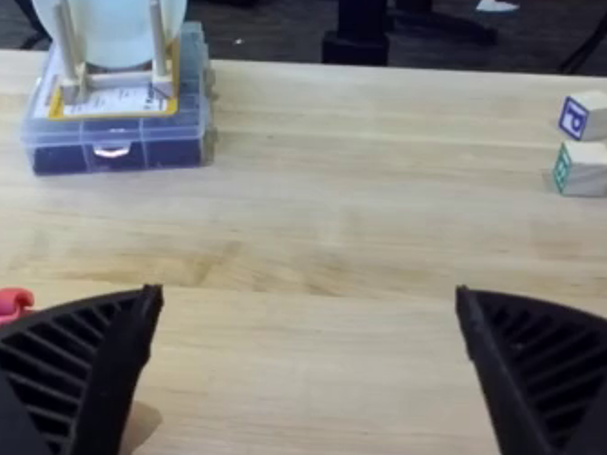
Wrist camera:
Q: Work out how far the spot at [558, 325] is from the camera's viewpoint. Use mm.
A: Its depth is about 149 mm.
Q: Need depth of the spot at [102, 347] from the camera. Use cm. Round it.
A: Maybe 15 cm.
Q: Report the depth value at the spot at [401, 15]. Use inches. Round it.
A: About 101 in from the camera.
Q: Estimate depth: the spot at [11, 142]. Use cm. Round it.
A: Estimated at 53 cm.
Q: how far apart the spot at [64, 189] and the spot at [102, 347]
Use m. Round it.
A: Straight line: 0.36 m.
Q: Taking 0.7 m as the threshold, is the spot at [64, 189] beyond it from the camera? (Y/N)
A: N
